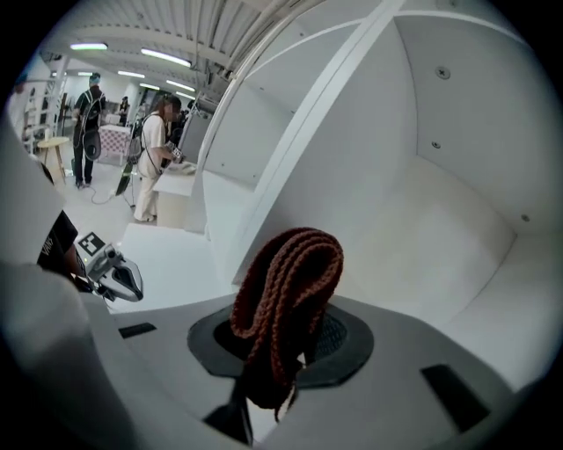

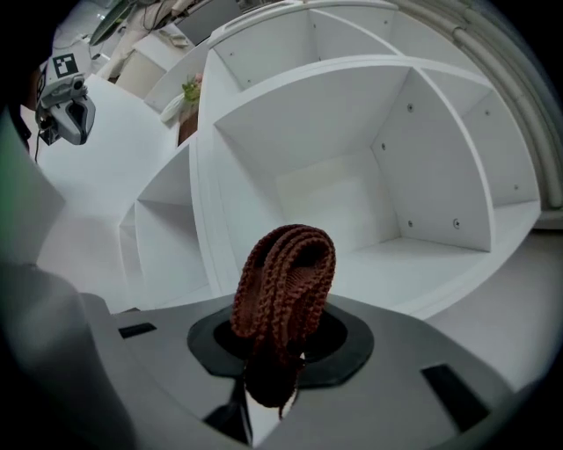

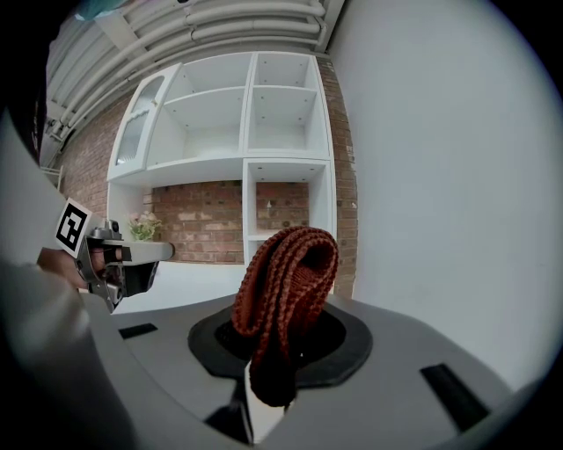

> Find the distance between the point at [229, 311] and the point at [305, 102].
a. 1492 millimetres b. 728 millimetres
b
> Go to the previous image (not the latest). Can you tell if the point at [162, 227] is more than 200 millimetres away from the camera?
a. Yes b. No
a
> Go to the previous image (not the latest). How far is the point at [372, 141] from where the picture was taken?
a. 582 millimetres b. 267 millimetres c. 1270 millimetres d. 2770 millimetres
b
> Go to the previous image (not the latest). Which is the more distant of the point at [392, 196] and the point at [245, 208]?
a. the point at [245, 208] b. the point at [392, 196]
b
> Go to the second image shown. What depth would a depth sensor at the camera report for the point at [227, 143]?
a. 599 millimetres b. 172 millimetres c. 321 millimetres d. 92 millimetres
b
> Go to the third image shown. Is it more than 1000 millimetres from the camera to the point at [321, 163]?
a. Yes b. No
b
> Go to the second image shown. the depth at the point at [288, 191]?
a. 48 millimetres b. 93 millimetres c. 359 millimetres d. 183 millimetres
c
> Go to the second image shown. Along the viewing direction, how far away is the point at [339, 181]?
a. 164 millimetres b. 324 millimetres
b
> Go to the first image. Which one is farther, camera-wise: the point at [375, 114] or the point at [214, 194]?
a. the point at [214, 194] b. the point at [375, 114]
a
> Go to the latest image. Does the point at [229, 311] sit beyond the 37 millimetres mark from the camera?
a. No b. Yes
b
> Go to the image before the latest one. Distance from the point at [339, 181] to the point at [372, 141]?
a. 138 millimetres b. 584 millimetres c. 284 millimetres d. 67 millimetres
a
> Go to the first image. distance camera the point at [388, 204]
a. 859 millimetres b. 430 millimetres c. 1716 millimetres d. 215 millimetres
d
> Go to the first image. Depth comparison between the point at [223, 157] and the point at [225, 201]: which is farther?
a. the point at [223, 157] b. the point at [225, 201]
a
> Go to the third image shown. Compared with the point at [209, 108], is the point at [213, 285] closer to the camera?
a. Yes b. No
b
